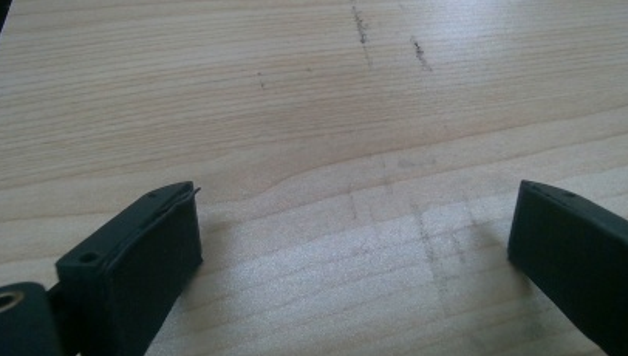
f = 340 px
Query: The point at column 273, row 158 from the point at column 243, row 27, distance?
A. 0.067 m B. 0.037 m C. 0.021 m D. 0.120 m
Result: A
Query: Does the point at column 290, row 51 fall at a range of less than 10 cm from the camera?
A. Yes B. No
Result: B
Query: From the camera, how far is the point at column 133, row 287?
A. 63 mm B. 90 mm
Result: A
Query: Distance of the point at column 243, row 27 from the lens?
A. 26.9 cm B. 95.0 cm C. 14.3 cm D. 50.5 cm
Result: C
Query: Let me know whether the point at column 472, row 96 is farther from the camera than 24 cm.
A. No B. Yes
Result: A
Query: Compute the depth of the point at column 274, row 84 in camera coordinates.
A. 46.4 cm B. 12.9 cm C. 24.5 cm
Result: B
